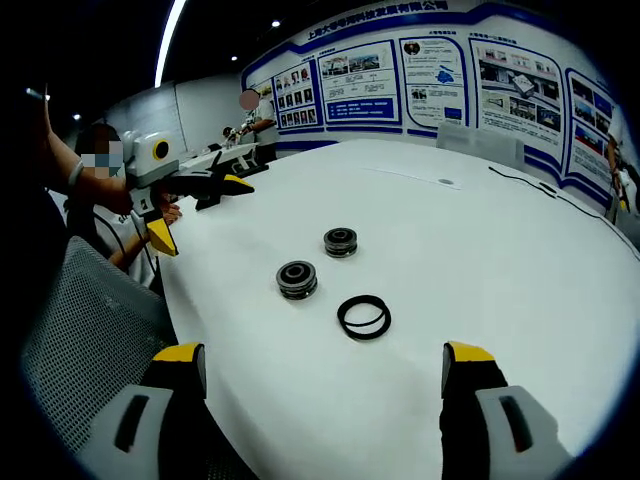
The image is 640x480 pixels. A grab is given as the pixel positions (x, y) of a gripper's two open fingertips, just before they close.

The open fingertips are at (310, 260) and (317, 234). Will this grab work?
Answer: No

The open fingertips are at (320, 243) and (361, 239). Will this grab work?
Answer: Yes

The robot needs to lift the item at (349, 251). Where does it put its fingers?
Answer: [[317, 248], [365, 244]]

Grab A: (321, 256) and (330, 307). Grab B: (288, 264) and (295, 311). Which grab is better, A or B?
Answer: B

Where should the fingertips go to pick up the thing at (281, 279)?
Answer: [[270, 290], [326, 275]]

